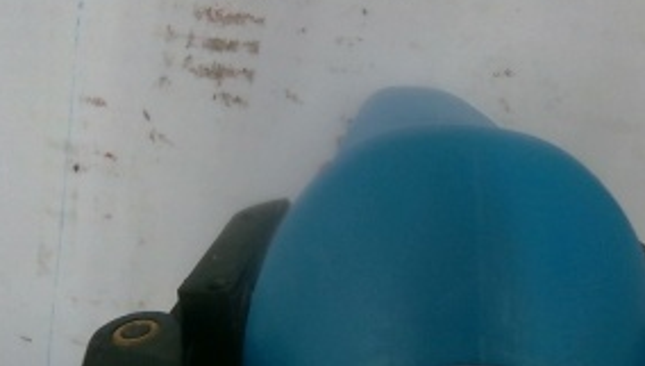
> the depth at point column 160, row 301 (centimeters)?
~24.1 cm
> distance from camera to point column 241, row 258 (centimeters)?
~8.7 cm
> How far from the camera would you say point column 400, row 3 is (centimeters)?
~20.2 cm
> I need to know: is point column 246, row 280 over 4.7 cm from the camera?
yes
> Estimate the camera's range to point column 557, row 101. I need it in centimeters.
~20.1 cm
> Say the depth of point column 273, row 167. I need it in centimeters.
~22.2 cm
